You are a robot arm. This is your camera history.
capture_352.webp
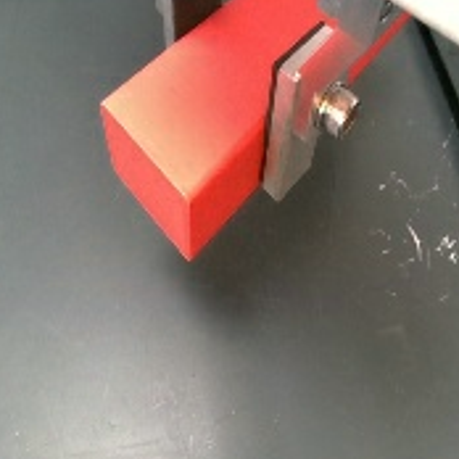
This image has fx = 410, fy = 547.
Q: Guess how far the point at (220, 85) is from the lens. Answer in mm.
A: about 131 millimeters
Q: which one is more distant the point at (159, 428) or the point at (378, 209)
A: the point at (378, 209)
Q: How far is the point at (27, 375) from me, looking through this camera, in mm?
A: about 169 millimeters
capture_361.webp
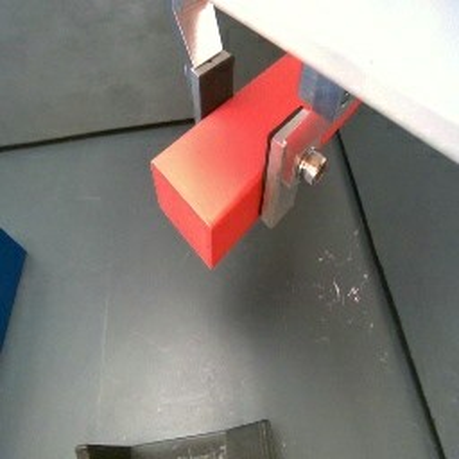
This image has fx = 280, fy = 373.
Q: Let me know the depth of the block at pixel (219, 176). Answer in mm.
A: about 128 millimeters
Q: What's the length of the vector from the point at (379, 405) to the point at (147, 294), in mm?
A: about 202 millimeters
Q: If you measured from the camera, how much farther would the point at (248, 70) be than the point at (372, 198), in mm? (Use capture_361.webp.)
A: about 54 millimeters
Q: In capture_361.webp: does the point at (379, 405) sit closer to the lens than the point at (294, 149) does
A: no
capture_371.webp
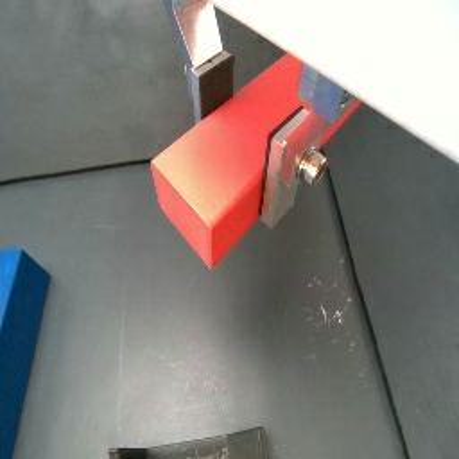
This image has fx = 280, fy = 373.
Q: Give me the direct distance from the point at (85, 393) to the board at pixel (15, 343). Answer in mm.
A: about 73 millimeters
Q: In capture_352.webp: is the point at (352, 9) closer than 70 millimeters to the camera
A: no
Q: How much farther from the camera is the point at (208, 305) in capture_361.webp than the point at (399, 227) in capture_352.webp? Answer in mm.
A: 51 millimeters
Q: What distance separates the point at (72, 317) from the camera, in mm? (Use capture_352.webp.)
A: about 179 millimeters
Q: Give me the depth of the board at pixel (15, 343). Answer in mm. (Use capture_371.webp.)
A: about 260 millimeters
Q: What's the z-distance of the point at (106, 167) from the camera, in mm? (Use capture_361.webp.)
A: about 319 millimeters
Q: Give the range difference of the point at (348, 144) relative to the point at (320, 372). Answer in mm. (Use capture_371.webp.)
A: about 68 millimeters
